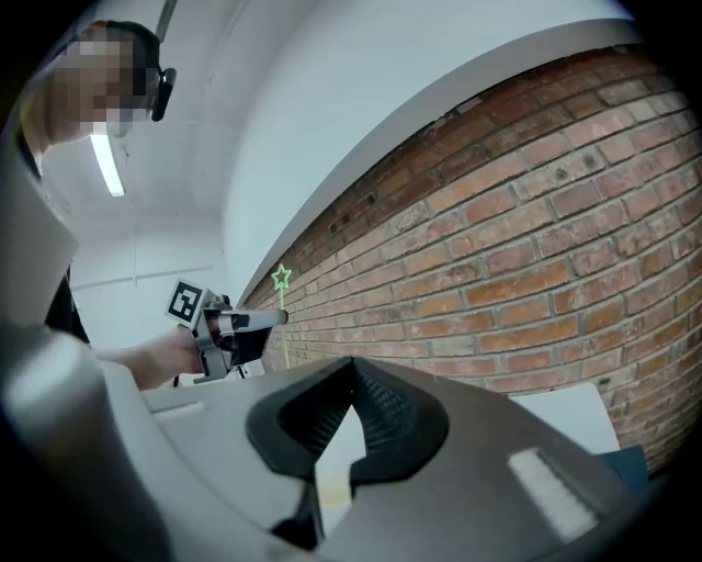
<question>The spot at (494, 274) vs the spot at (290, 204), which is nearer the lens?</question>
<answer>the spot at (494, 274)</answer>
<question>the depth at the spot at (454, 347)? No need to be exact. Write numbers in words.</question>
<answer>three hundred sixty-seven millimetres</answer>
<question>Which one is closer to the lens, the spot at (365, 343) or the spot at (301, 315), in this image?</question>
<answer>the spot at (365, 343)</answer>
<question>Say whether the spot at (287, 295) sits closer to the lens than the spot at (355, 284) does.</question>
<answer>no</answer>
